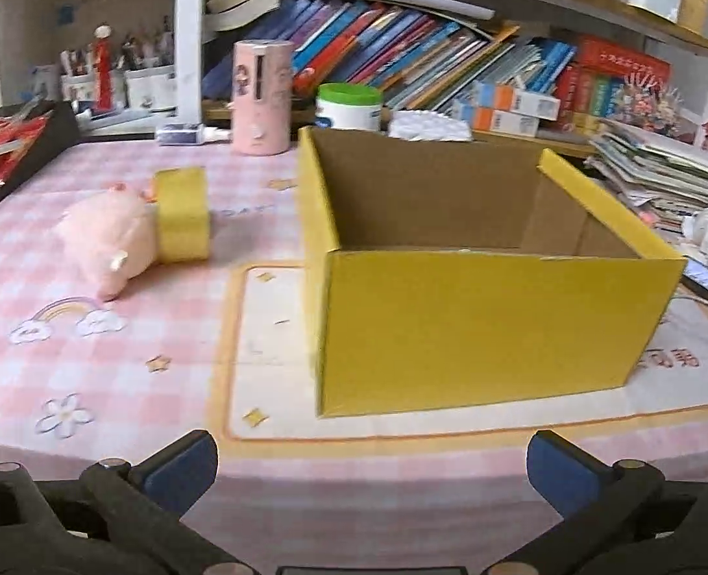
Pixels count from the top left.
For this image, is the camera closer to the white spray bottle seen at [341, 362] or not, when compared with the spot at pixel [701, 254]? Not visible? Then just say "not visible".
not visible
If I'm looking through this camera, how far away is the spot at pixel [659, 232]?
Estimated at 0.61 metres.
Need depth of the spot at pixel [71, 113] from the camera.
The camera is 0.69 metres from the spot at pixel [71, 113].
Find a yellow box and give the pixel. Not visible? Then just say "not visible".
[485, 316]
